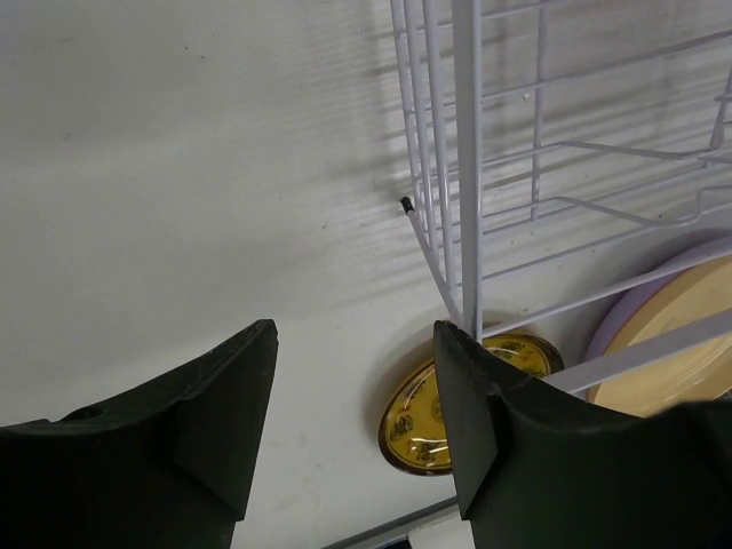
For alignment with the tan-yellow plate at <413, 439>, would you move the gripper left or right? Reply in plain English.

For alignment with the tan-yellow plate at <413, 439>, the direction of travel is right.

How far ahead along the tool axis is the tan-yellow plate at <413, 439> from the TCP? (in cm) No need to be exact. Reply in plain English.

The forward offset of the tan-yellow plate at <413, 439> from the gripper's fingertips along the tool axis is 4 cm.

